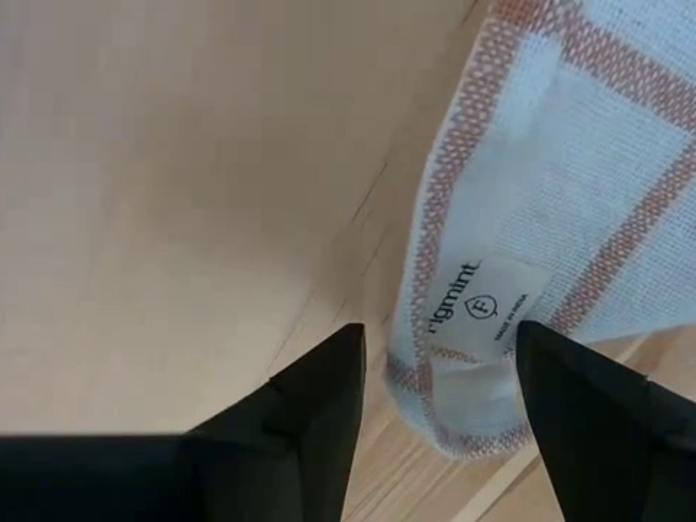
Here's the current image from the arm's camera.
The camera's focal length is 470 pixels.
### how far is the sewn-on label off the gripper line vertically in the hand cam
Measure in mm.
13 mm up

### how far to the towel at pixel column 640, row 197 from gripper tips in each direction
Measure in mm.
43 mm right, 34 mm up and 7 mm forward

### Is the sewn-on label to the gripper's left or to its right?
Right

### What is the depth gap between the gripper fingertips and the sewn-on label, along the approach direction only, in mm?
About 6 mm

